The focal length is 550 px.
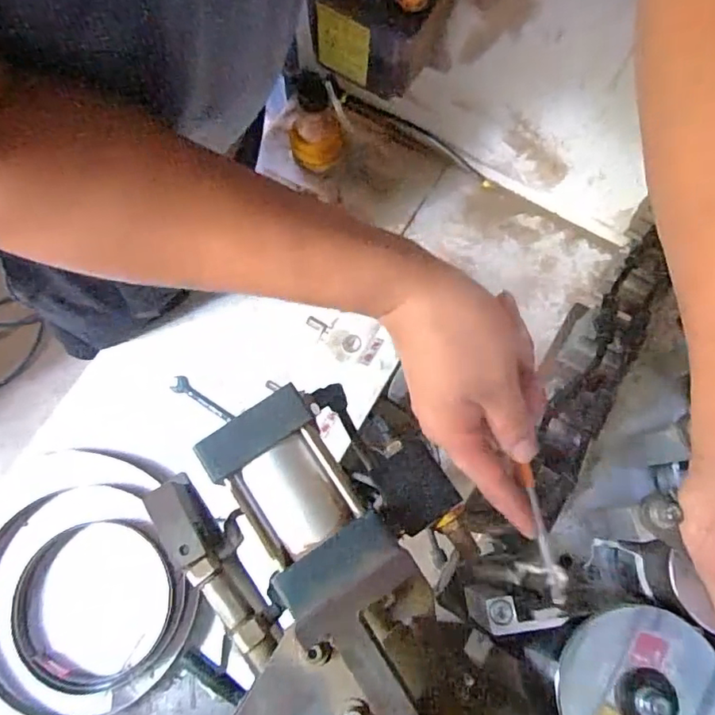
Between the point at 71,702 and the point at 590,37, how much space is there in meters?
1.043

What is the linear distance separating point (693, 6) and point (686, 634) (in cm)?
42.5

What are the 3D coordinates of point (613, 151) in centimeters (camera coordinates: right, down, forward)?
(31.0, -25.1, 68.5)

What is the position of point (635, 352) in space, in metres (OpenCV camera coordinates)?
(0.221, -0.004, 0.447)

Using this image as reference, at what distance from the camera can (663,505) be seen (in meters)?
0.337

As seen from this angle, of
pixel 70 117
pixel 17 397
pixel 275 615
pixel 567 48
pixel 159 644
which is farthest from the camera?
pixel 17 397

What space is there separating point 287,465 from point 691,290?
245mm

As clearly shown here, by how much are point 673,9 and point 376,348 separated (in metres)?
0.487

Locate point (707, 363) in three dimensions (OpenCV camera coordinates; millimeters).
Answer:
(183, 3, 296)

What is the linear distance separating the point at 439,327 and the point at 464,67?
53.2 cm

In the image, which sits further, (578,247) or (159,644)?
(578,247)

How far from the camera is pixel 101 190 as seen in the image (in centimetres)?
26.9

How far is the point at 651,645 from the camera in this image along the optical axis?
493mm

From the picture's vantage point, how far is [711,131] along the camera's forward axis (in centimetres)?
25.2

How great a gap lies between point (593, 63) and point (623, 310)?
0.321 m

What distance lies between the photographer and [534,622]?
0.335m

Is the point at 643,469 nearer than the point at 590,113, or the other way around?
the point at 643,469

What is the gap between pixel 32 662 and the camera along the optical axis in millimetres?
689

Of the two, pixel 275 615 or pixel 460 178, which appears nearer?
pixel 275 615

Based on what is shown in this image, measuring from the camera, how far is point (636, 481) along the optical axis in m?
0.424

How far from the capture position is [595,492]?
0.424m

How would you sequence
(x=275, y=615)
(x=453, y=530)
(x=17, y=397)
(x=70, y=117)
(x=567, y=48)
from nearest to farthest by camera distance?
(x=70, y=117) → (x=453, y=530) → (x=275, y=615) → (x=567, y=48) → (x=17, y=397)

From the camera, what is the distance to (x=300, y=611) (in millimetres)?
312
